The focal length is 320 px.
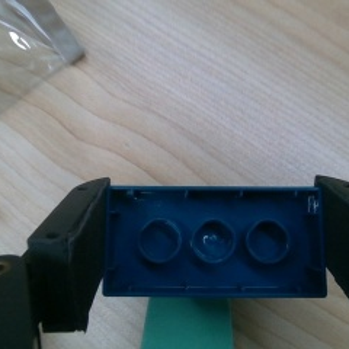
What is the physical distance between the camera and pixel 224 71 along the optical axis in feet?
0.515

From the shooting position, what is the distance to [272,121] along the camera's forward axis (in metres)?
0.150

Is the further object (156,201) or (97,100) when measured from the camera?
(97,100)

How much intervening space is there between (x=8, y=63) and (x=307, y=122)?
0.154 meters

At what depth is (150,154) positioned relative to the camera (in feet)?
0.490

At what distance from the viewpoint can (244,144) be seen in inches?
5.82

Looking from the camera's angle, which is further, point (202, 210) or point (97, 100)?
point (97, 100)

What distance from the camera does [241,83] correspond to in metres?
0.155

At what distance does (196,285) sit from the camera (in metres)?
0.077

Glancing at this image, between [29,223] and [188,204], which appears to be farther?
[29,223]

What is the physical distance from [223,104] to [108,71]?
6.0 centimetres

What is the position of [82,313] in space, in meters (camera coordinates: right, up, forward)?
(-0.020, -0.031, 0.071)

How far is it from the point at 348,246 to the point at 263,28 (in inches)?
4.98

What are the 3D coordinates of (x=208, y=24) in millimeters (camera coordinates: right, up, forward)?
(18, 79, 164)

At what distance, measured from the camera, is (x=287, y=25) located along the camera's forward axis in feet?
0.529

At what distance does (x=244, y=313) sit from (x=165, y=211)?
77 millimetres

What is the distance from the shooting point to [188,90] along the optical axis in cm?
15.6
